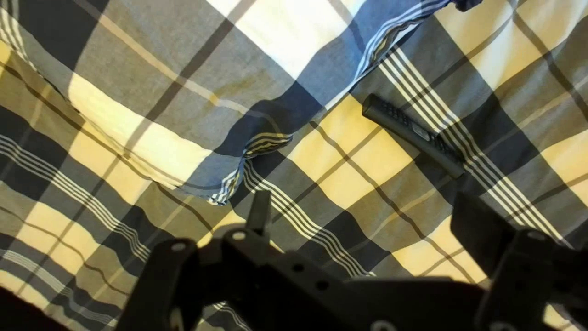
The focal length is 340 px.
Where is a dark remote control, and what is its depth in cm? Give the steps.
Position in the image: (380, 111)
Endpoints: (364, 100), (463, 169)
Span in the image = √((463 − 364)² + (169 − 100)²) = 121 px
True span ≈ 18.8 cm
Depth = focal length × true span / span in the image = 340 × 18.8 / 121 = 52.8 cm
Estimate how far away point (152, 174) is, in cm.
43.8
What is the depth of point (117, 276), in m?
0.818
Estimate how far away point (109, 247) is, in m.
0.772
